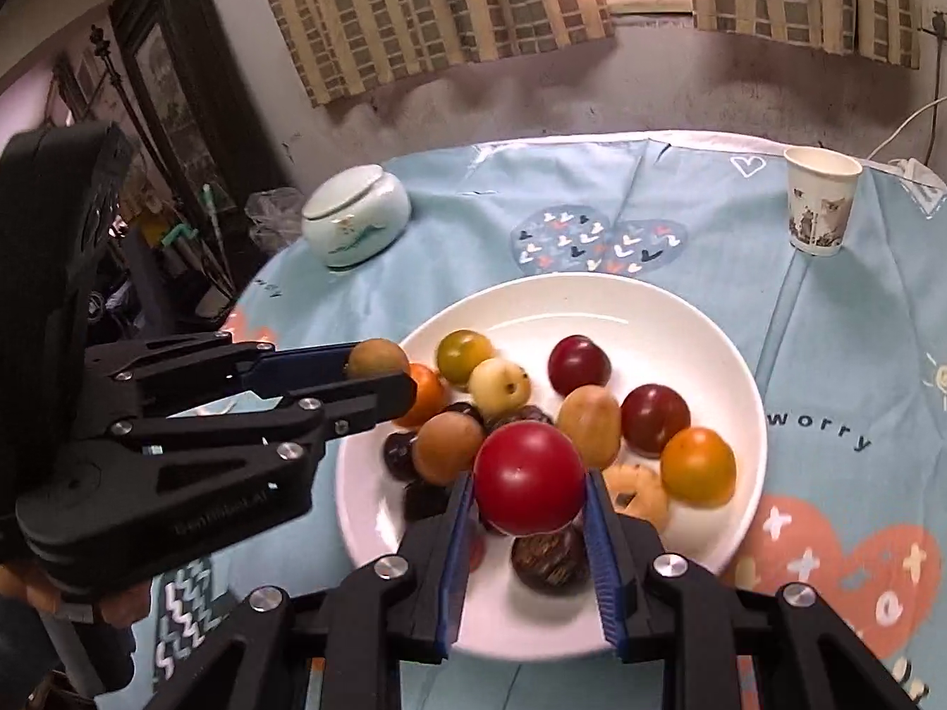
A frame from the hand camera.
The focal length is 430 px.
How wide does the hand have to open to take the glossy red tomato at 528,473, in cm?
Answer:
Approximately 3.0 centimeters
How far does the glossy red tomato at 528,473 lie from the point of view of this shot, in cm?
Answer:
Approximately 10.9 centimeters
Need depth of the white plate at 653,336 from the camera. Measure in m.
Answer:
Approximately 0.278 meters
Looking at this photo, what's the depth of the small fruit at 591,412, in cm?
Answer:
Approximately 21.8 centimeters
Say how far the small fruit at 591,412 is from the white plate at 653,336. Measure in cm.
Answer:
Approximately 8.9 centimeters
